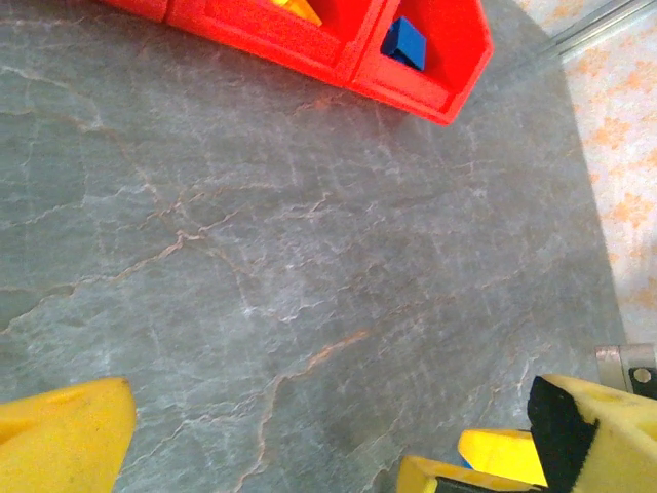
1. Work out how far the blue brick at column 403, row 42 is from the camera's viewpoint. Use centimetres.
around 32.3 centimetres
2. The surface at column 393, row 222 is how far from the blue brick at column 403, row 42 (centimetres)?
around 14.5 centimetres
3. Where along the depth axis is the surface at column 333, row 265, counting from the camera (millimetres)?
around 267 millimetres
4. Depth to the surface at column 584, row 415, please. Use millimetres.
around 73 millimetres
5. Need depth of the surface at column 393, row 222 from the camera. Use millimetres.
around 317 millimetres
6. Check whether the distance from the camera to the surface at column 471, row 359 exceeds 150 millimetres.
yep
